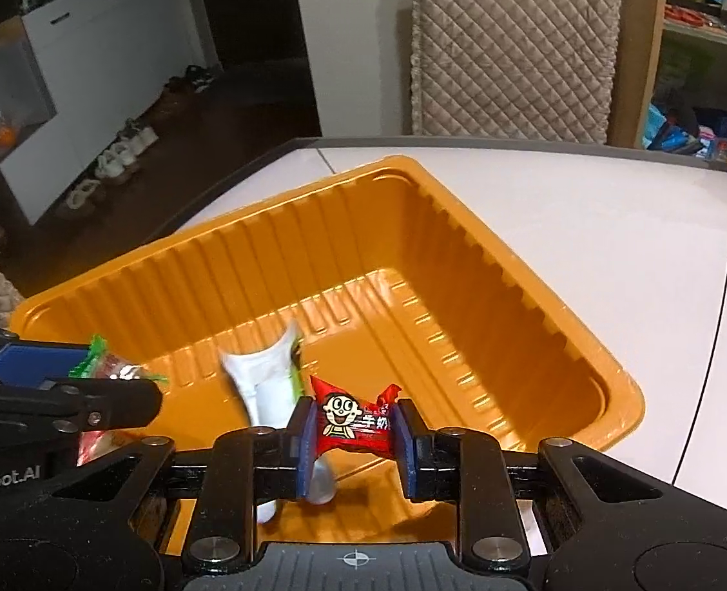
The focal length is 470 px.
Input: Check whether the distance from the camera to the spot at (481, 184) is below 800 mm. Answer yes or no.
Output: yes
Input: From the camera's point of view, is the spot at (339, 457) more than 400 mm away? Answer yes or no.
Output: no
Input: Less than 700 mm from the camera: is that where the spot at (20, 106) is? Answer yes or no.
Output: no
